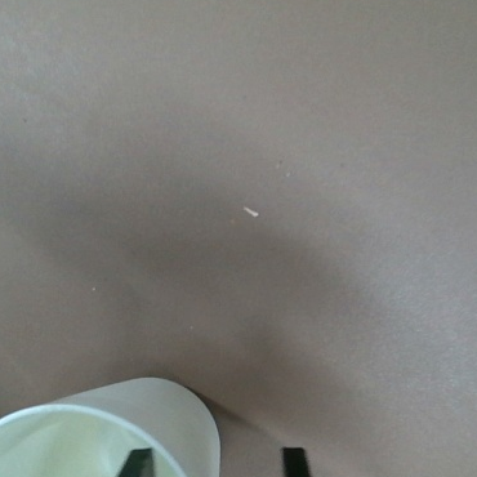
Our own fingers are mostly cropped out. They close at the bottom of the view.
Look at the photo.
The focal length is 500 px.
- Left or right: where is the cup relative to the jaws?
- Left
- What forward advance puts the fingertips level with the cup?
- 0.6 inches
